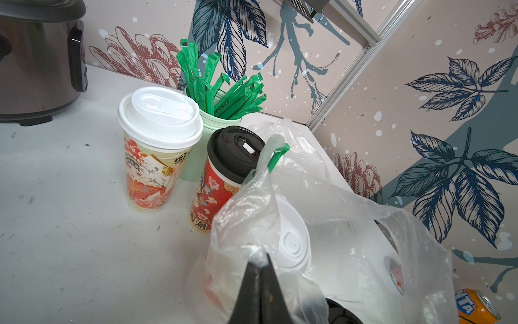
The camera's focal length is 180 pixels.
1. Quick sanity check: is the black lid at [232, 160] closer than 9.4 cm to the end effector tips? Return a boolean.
false
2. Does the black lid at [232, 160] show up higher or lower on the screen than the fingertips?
higher
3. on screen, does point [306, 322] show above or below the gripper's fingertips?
below
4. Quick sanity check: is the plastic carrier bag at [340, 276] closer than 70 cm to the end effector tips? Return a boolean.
true
